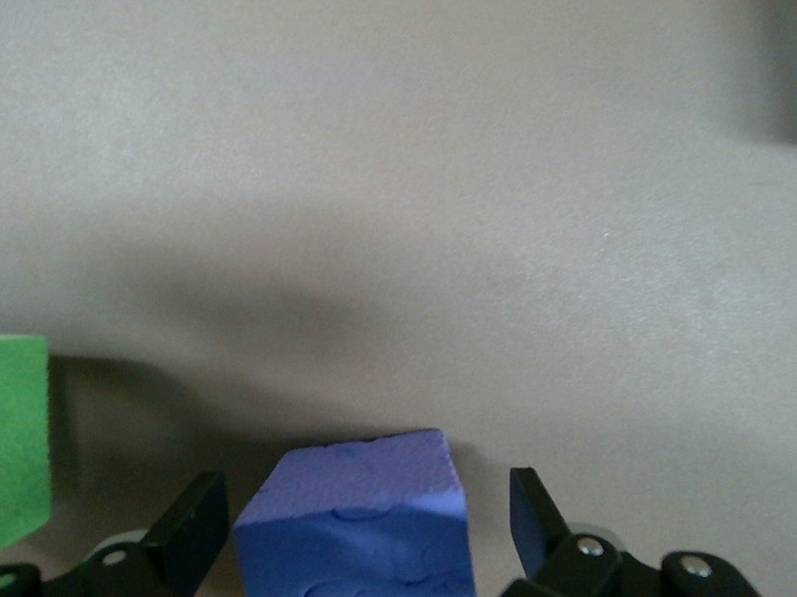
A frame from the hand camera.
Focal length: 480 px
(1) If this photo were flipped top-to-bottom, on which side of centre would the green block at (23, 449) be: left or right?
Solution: left
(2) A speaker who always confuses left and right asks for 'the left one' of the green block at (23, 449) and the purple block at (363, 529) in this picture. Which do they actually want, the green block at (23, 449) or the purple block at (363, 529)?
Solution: the purple block
